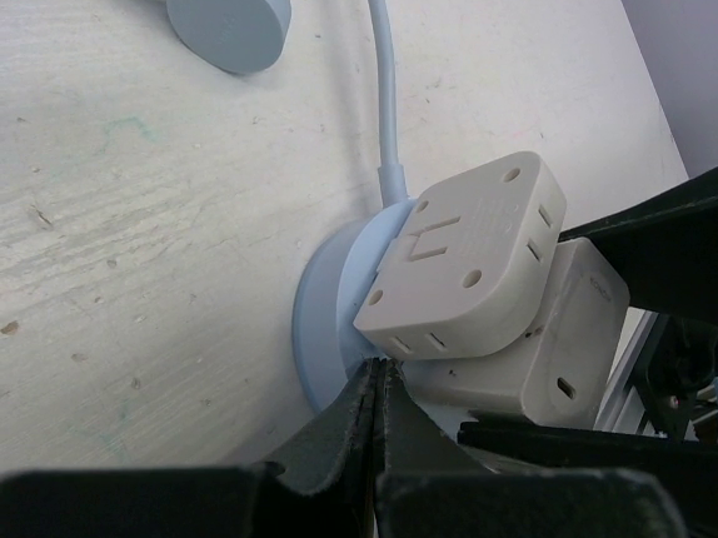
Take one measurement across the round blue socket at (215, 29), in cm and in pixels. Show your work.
Physical size ≈ 3.7 cm
Opposite edges: (174, 29), (287, 29)
Size in pixels = 287 - 174 = 113 px
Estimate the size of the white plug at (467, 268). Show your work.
Physical size ≈ 6.5 cm
Opposite edges: (423, 358), (525, 153)
Size in pixels = √((525 - 423)² + (358 - 153)²) = 229 px
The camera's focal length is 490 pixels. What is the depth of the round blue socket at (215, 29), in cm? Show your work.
Depth = focal length × physical size / size in pixels = 490 × 3.7 / 113 = 16.0 cm
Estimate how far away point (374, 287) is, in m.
0.15
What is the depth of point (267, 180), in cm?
17.4
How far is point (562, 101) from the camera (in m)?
0.36
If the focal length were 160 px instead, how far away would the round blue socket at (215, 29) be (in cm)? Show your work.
Depth = focal length × physical size / size in pixels = 160 × 3.7 / 113 = 5.2 cm
